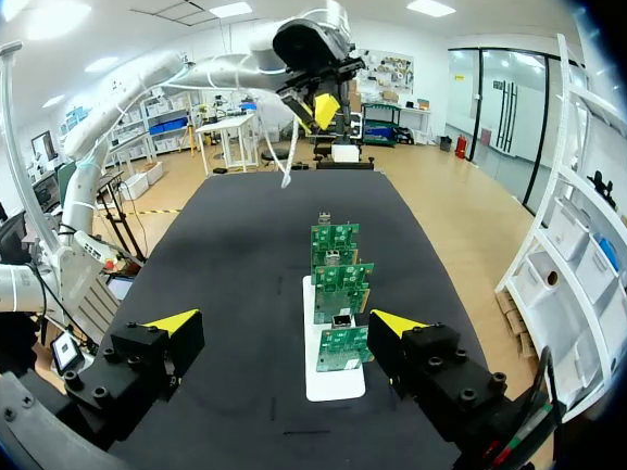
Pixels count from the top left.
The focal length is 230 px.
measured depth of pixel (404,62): 3.26 m
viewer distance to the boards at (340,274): 0.25 m
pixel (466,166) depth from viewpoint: 3.15 m
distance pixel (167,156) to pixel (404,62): 5.00 m
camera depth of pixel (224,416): 0.22 m
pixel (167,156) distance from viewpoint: 3.63 m
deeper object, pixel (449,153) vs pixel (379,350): pixel (449,153)
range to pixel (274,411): 0.23 m
